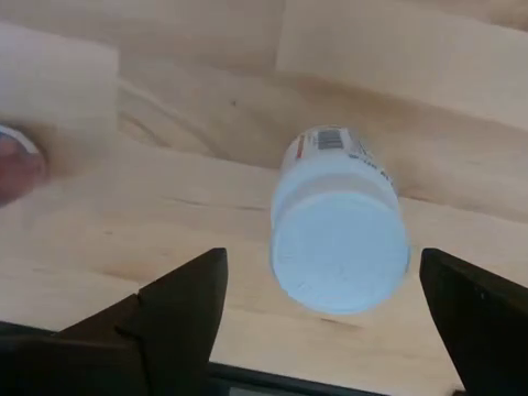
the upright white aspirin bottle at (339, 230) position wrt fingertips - 0.1 inches right, 0.4 inches up, 0.1 inches forward
